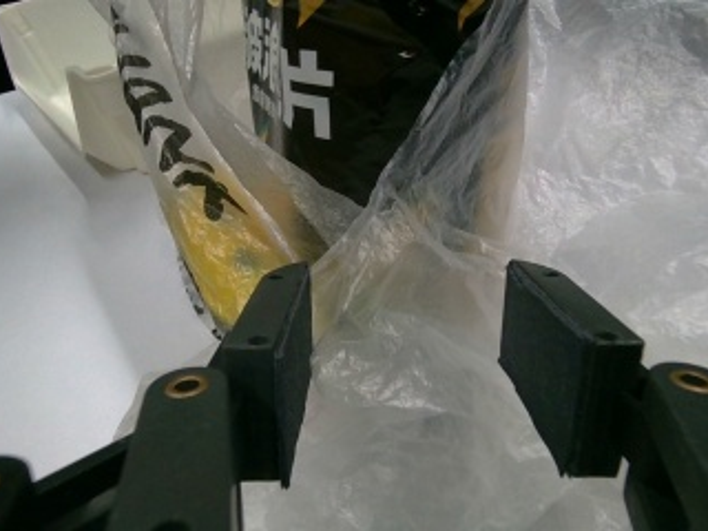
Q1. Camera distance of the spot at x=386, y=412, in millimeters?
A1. 188

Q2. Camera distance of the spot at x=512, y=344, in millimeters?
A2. 104

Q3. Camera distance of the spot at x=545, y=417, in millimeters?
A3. 86

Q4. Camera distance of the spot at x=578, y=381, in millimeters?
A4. 73

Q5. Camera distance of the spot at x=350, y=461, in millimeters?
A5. 178

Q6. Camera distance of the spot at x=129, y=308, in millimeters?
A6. 251

